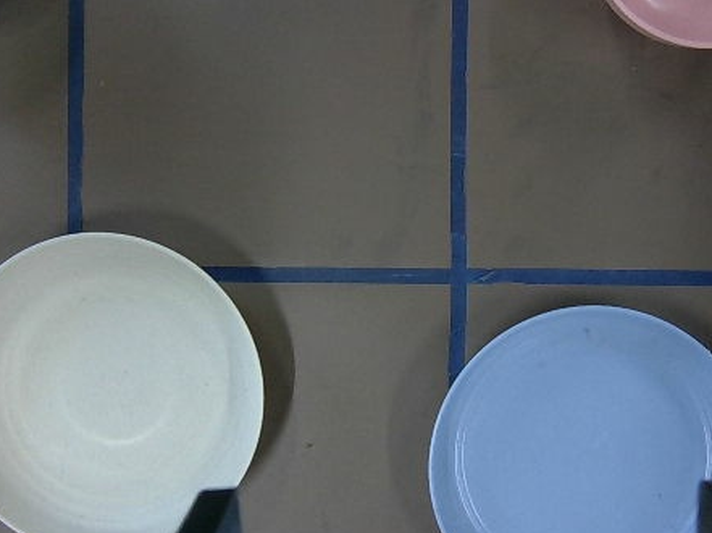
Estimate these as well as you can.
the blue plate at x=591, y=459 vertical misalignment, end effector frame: 0.120 metres down
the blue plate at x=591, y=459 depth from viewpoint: 0.480 metres
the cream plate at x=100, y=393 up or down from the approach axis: down
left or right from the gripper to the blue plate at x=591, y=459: right
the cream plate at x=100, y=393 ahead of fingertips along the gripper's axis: 0.308 metres
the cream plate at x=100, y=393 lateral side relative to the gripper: left
